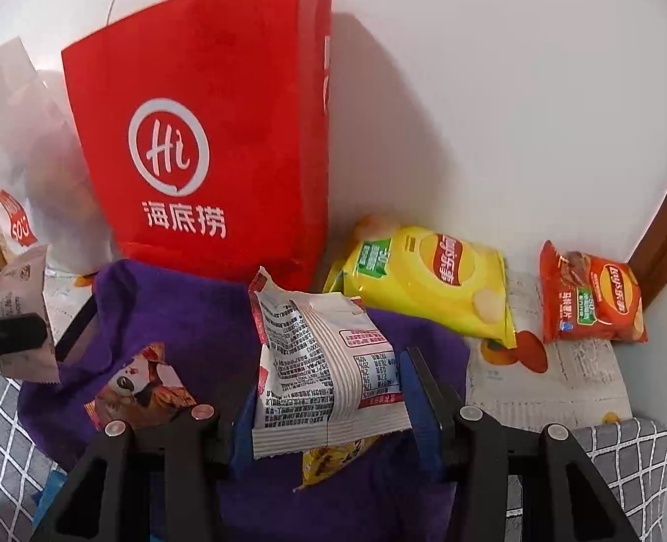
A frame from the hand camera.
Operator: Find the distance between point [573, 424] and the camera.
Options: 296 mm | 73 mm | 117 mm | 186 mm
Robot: 186 mm
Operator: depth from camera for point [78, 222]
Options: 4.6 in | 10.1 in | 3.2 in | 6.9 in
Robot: 10.1 in
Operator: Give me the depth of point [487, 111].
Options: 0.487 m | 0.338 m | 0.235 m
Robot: 0.235 m
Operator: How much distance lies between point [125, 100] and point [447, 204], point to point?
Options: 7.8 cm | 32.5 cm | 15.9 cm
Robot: 32.5 cm
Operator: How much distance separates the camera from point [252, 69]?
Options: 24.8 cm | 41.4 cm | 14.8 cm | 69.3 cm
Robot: 14.8 cm
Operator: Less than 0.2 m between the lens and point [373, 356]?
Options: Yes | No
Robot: Yes
